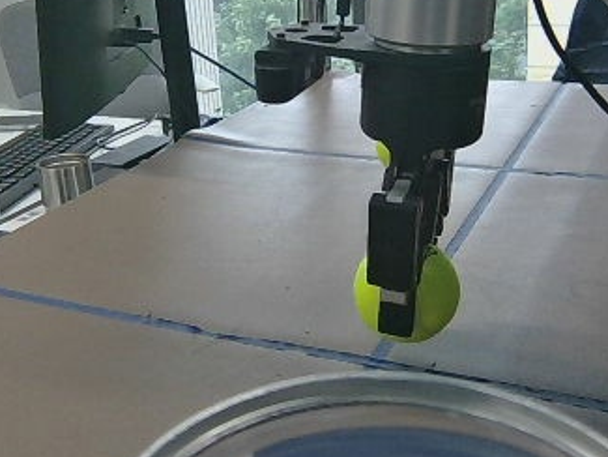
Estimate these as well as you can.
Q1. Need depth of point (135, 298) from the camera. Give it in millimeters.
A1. Around 679 millimeters.

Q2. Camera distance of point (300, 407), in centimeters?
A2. The depth is 53.2 centimeters.

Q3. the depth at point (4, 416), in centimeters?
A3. Somewhere near 54.4 centimeters.

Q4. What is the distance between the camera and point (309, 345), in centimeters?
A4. Somewhere near 60.0 centimeters.

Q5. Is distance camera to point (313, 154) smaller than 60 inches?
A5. yes

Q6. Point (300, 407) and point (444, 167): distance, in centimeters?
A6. roughly 16.8 centimeters

